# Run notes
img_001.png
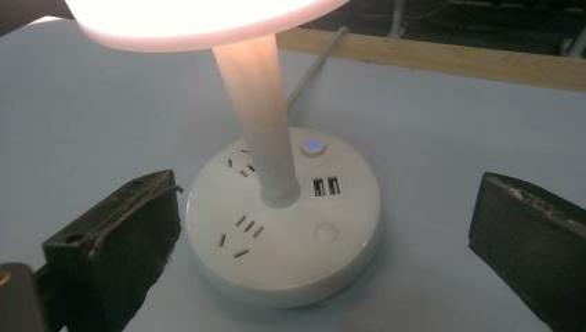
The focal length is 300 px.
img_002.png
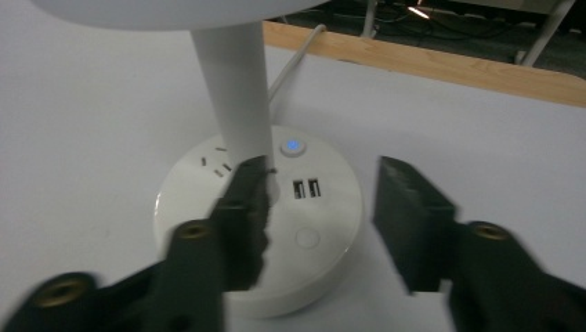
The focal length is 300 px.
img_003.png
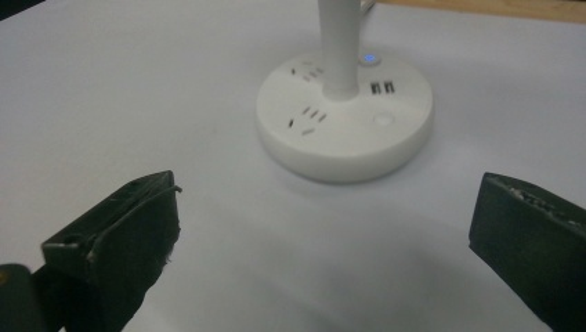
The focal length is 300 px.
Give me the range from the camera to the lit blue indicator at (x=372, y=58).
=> 8.5 inches
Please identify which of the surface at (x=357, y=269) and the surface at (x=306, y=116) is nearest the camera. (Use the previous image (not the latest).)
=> The surface at (x=357, y=269)
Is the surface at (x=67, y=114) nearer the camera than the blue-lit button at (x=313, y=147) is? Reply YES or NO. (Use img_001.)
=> NO
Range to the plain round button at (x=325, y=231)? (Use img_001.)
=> 6.2 inches
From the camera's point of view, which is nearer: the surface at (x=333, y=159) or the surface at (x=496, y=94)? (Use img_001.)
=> The surface at (x=333, y=159)
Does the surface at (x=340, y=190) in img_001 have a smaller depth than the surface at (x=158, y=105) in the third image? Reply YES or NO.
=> YES
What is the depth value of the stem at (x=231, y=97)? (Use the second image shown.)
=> 4.2 inches
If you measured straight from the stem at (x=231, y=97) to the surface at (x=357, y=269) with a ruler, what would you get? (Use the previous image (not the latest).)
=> 4.7 inches
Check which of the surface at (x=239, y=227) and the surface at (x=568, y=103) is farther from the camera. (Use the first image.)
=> The surface at (x=568, y=103)
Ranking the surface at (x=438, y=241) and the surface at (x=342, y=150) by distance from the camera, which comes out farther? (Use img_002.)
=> The surface at (x=342, y=150)
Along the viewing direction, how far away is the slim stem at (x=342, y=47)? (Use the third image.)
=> 6.6 inches
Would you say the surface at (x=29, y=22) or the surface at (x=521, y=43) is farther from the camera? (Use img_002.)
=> The surface at (x=521, y=43)
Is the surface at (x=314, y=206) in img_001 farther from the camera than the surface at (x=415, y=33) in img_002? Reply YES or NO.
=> NO
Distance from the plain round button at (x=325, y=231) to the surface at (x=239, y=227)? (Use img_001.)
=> 1.8 inches
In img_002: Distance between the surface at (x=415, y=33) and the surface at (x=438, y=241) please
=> 71.3 inches
